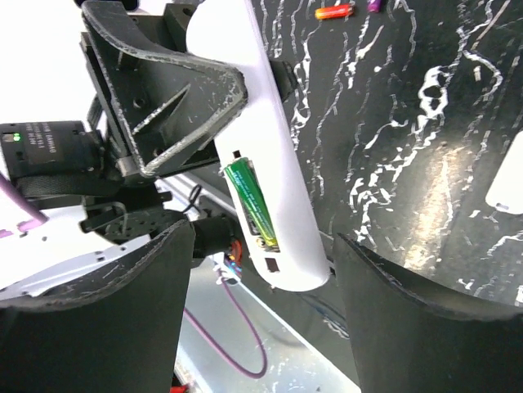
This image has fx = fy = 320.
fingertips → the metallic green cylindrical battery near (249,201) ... 1.9 centimetres.
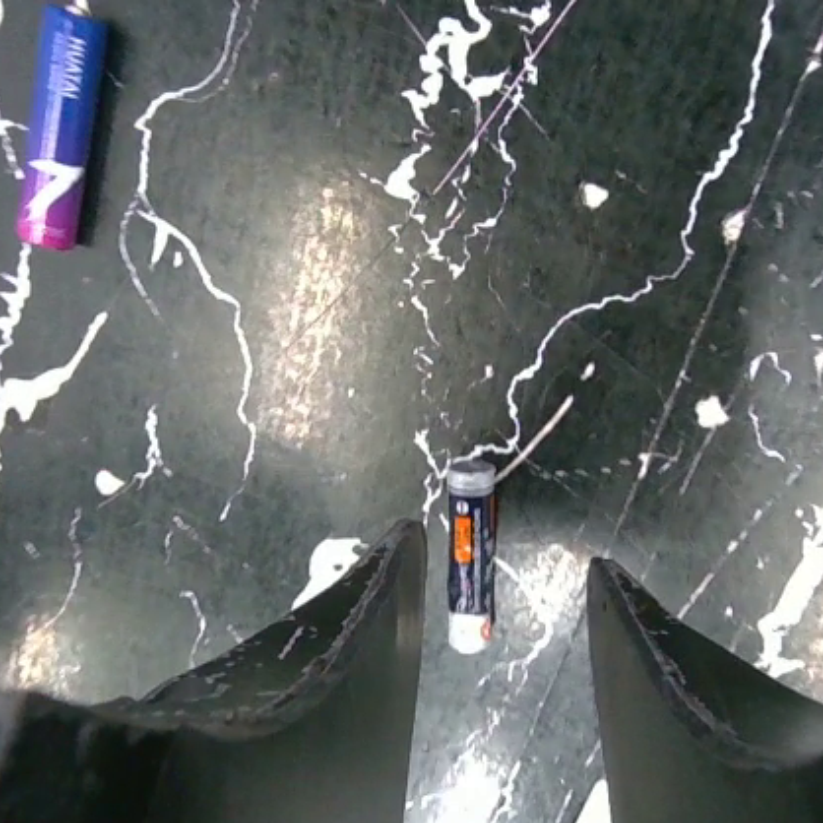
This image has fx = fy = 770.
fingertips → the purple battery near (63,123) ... 12.0 centimetres.
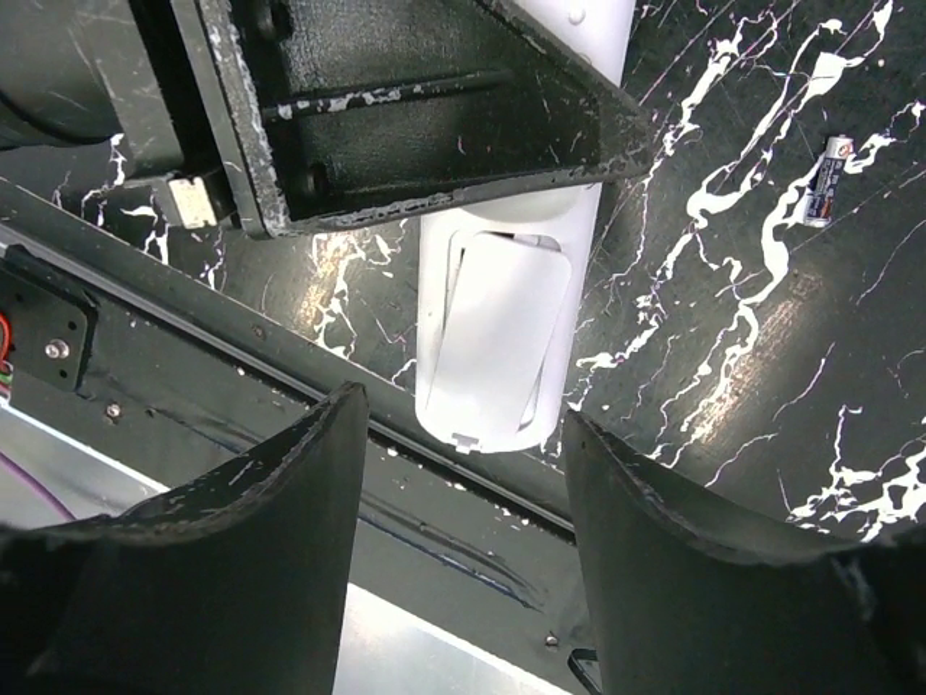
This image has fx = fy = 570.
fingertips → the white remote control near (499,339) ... 2.5 centimetres.
